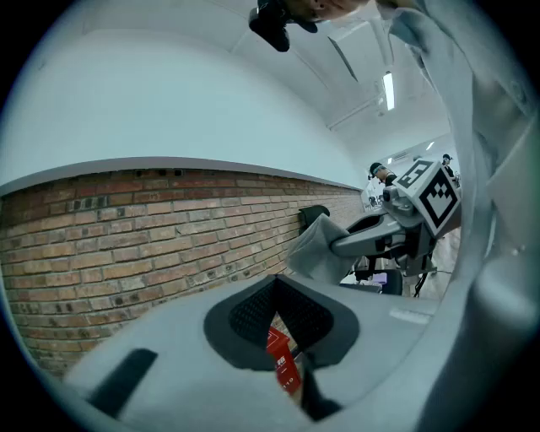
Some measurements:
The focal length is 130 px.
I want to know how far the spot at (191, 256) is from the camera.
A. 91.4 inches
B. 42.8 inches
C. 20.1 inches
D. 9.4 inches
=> C
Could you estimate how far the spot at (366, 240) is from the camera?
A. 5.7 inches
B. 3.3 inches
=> A
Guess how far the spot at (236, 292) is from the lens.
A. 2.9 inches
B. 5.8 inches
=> A
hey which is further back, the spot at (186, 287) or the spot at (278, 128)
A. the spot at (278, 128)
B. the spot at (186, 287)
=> A
